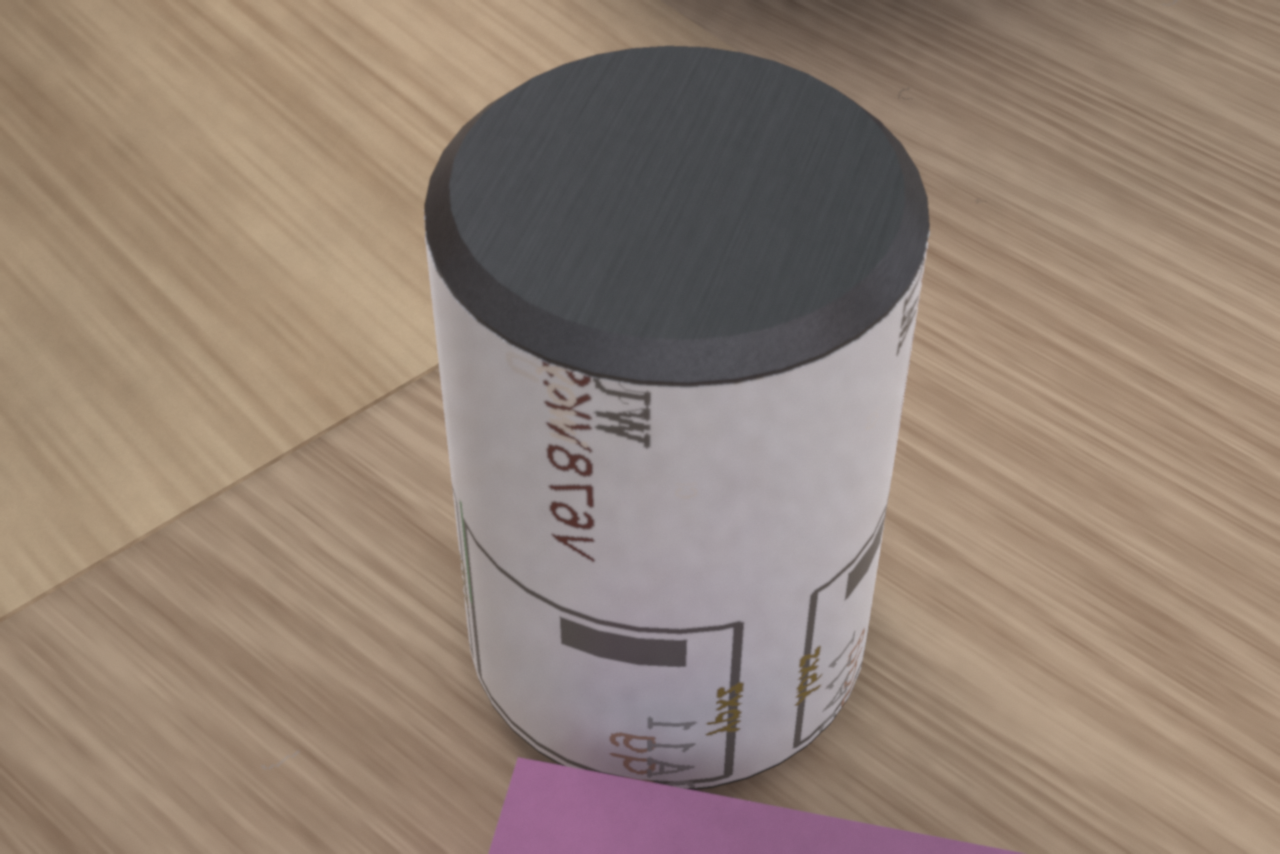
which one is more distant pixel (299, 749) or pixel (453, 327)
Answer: Probably pixel (299, 749).
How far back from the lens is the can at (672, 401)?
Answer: Roughly 248 mm.
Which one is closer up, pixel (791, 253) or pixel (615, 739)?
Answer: Pixel (791, 253) is closest.
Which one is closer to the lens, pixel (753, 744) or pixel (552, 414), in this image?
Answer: It's pixel (552, 414).
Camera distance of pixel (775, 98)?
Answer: 281 mm.
